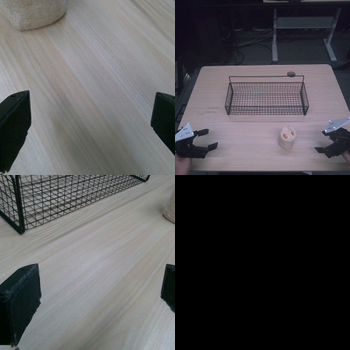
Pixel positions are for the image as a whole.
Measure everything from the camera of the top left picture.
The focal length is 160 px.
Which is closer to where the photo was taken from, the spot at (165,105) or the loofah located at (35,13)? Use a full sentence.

Of the spot at (165,105) and the loofah located at (35,13), the one in front from the camera's view is the spot at (165,105).

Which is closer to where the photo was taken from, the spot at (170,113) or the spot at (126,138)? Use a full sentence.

Of the spot at (170,113) and the spot at (126,138), the one in front from the camera's view is the spot at (170,113).

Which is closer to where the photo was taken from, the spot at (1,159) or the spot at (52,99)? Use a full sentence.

Of the spot at (1,159) and the spot at (52,99), the one in front from the camera's view is the spot at (1,159).

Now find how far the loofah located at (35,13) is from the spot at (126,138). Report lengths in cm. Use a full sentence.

The distance separating the spot at (126,138) and the loofah located at (35,13) is roughly 13.8 cm.

